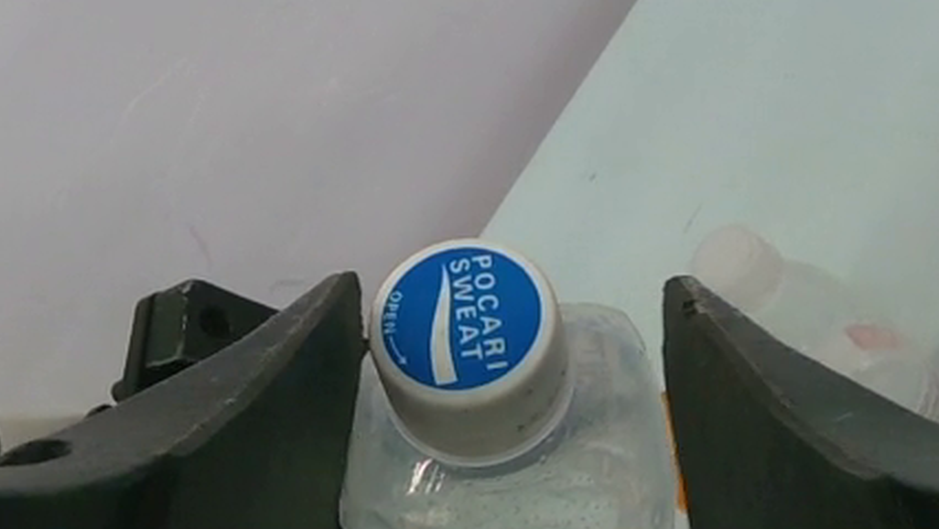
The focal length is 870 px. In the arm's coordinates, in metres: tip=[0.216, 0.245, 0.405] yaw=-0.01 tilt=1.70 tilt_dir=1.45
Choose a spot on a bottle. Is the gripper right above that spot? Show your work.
Bottle: pixel (510, 472)
Where the gripper would land: (509, 295)
Offset right in the picture ≈ -0.026 m
Offset up in the picture ≈ -0.010 m
Picture right, in the arm's axes = (cos(yaw), sin(yaw)) = (cos(-0.01), sin(-0.01)) = (1.000, -0.010)
Picture up, in the arm's axes = (-sin(yaw), cos(yaw)) = (0.010, 1.000)
Move = offset right * picture right + offset up * picture up = -0.026 * (1.000, -0.010) + (-0.010) * (0.010, 1.000) = (-0.026, -0.010) m
New position = tip + move = (0.216, 0.245) + (-0.026, -0.010) = (0.190, 0.235) m
Length of the move = sqrt((-0.026)^2 + (-0.010)^2) = 0.028 m
Lined up (within 0.02 m)? 0.028 >= 0.02, so no
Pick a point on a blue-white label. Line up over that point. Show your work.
Blue-white label: pixel (459, 318)
Where the gripper would land: (509, 295)
Offset right in the picture ≈ -0.007 m
Offset up in the picture ≈ -0.006 m
Picture right, in the arm's axes = (cos(yaw), sin(yaw)) = (cos(-0.01), sin(-0.01)) = (1.000, -0.010)
Picture up, in the arm's axes = (-sin(yaw), cos(yaw)) = (0.010, 1.000)
Move = offset right * picture right + offset up * picture up = -0.007 * (1.000, -0.010) + (-0.006) * (0.010, 1.000) = (-0.007, -0.006) m
New position = tip + move = (0.216, 0.245) + (-0.007, -0.006) = (0.209, 0.239) m
Length of the move = sqrt((-0.007)^2 + (-0.006)^2) = 0.009 m
Lined up already (within 0.02 m)? 0.009 < 0.02, so yes
